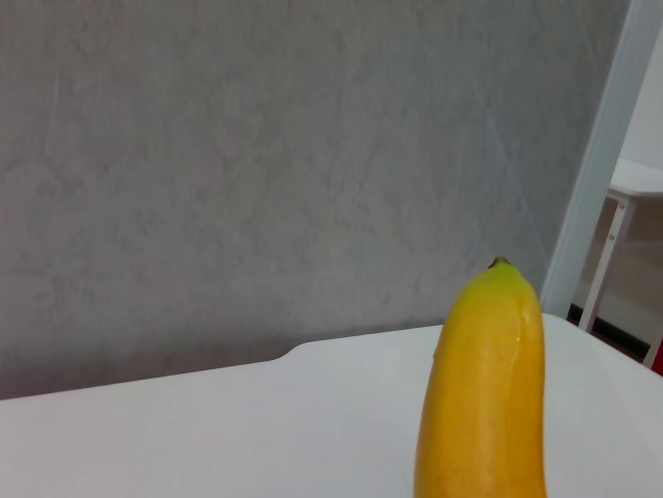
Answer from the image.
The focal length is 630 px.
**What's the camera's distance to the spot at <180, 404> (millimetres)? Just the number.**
543

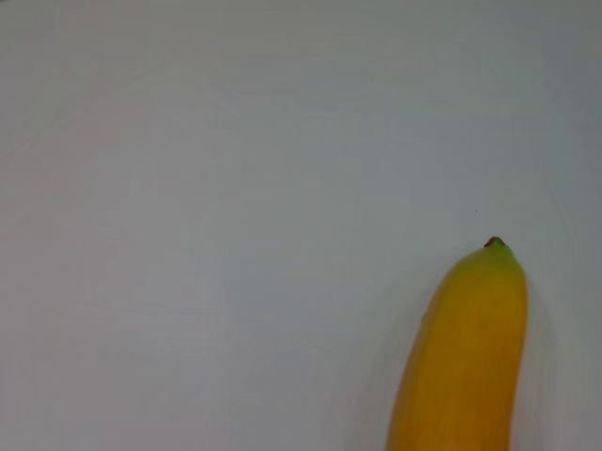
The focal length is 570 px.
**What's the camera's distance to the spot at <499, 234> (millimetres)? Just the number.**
268

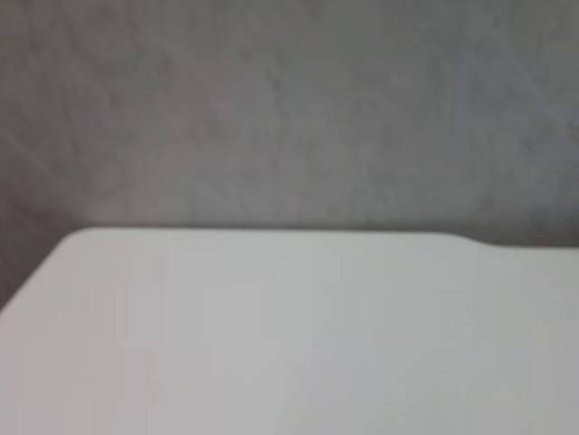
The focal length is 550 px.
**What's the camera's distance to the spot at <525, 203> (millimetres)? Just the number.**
545

